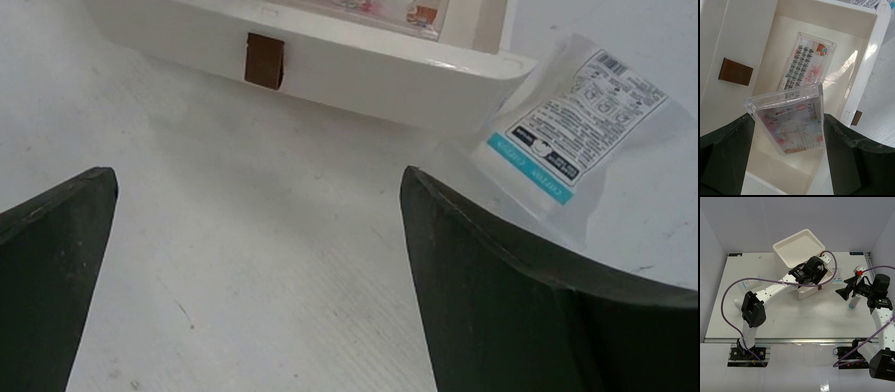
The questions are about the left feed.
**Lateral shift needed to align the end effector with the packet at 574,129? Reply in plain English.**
Laterally, the packet at 574,129 lies away from the gripper tips by 19.5 centimetres right.

